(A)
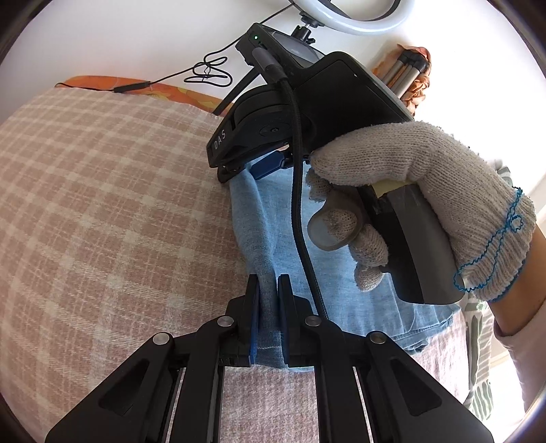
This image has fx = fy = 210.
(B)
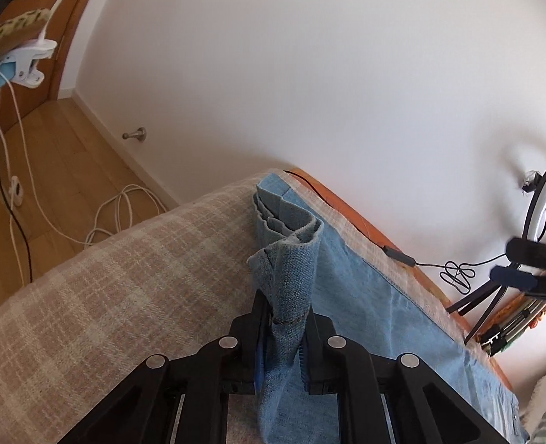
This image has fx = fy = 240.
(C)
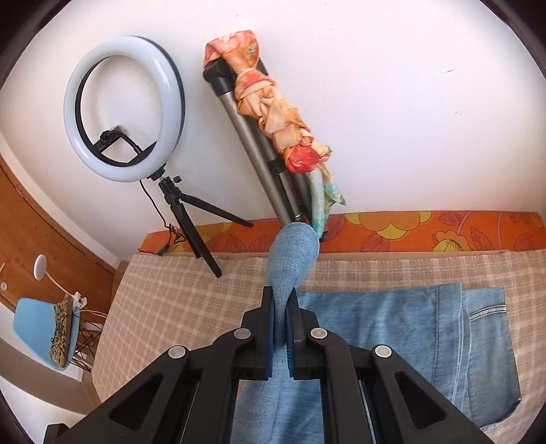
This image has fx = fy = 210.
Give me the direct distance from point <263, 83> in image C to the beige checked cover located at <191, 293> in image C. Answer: 0.39m
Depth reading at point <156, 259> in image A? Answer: 0.15m
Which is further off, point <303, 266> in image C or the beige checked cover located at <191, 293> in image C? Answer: the beige checked cover located at <191, 293> in image C
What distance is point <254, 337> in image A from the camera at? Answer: 0.08m
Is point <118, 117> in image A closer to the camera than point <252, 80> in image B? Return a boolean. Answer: true
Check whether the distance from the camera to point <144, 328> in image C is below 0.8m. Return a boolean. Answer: true
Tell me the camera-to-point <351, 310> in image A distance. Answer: 0.18m
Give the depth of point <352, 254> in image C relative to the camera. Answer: 0.31m
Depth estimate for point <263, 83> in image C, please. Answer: 0.16m
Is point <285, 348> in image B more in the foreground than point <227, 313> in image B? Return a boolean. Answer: true
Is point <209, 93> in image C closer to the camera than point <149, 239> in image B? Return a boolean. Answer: false
